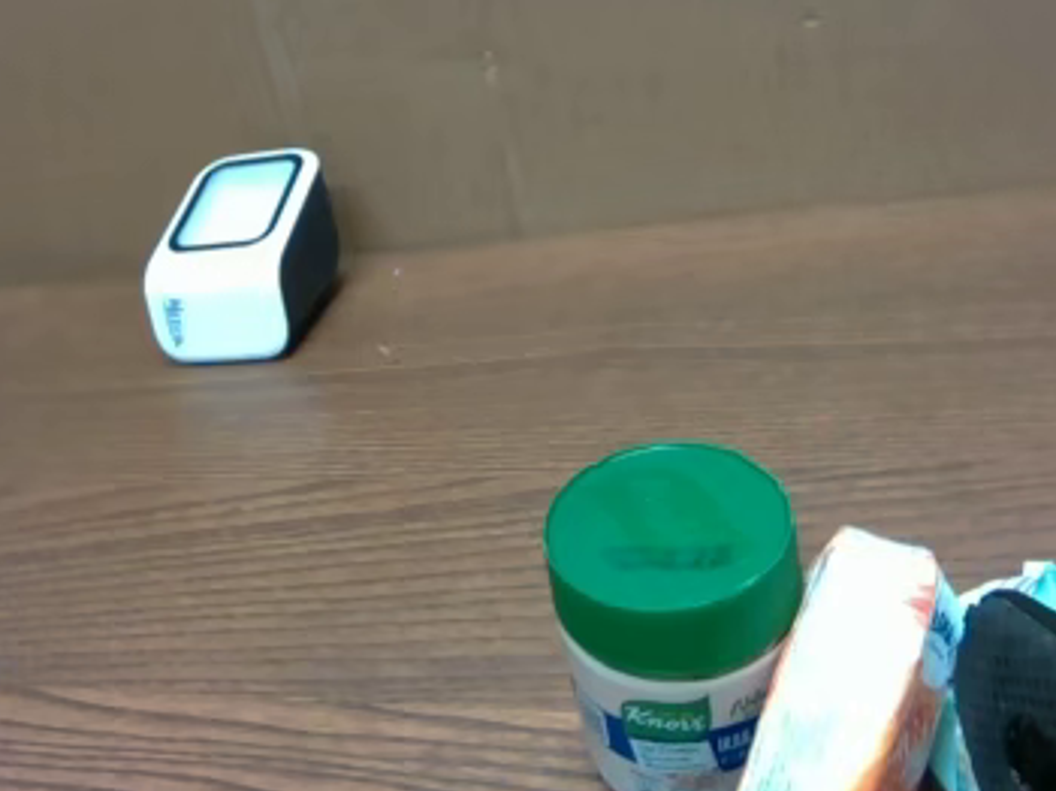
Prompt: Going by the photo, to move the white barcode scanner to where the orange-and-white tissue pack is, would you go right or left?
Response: Right

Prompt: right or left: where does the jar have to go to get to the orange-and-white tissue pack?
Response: Right

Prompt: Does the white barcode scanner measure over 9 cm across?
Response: Yes

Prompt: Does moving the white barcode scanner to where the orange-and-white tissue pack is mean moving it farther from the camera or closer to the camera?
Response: Closer

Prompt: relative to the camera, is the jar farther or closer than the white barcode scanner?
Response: Closer

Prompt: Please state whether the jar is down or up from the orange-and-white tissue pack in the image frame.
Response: Up

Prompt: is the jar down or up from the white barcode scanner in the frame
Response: Down

